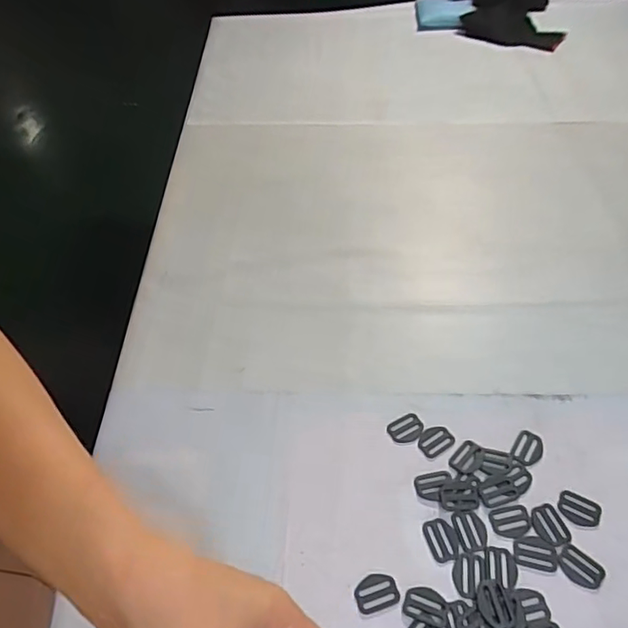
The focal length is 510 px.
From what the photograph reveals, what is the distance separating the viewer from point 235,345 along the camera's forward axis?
54.0 cm

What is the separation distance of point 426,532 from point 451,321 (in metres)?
0.23

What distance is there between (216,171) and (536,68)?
51.9cm

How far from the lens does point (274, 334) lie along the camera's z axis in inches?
21.70

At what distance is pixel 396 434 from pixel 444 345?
0.12 metres

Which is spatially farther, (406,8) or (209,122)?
(406,8)

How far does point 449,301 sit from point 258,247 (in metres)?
0.24

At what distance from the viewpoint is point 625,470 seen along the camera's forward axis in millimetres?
439

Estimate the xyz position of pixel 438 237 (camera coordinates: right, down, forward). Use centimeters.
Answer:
(16.1, -10.0, 66.4)

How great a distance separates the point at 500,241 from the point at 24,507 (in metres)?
0.57

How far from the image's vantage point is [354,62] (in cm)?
86.7

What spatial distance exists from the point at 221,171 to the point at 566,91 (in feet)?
1.75

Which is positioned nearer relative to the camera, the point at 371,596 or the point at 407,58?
the point at 371,596

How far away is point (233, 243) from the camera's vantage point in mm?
645

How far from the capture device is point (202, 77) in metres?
0.88

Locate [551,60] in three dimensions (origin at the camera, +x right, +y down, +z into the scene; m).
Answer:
(0.369, -0.393, 0.795)

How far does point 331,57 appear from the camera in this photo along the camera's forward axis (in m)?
0.90

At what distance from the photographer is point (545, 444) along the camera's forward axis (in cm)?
45.9

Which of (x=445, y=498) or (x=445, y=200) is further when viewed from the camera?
(x=445, y=200)

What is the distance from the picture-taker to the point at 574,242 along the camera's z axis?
2.051 feet

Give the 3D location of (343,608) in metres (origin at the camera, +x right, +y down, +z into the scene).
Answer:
(0.022, 0.220, 0.383)

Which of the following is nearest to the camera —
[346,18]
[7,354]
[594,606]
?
[7,354]

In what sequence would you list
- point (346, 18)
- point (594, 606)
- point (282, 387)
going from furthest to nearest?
point (346, 18) → point (282, 387) → point (594, 606)
